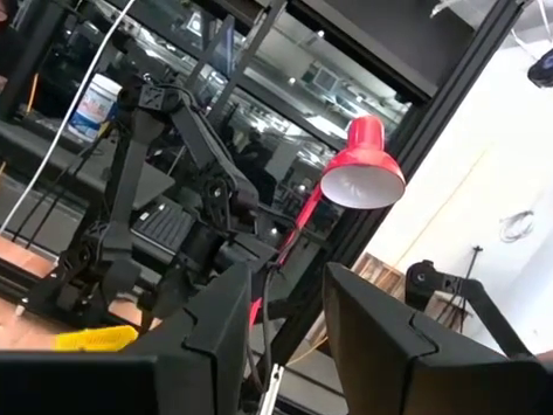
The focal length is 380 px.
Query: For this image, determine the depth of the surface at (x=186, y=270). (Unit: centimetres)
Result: ~50.4cm
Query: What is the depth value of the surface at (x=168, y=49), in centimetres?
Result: ~312.3cm
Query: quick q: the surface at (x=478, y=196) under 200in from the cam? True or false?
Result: True
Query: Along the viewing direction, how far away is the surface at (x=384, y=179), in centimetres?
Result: ~53.6cm
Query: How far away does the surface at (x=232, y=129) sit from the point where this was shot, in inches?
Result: ~131.3in
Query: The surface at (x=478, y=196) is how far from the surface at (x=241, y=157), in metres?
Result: ~1.924m
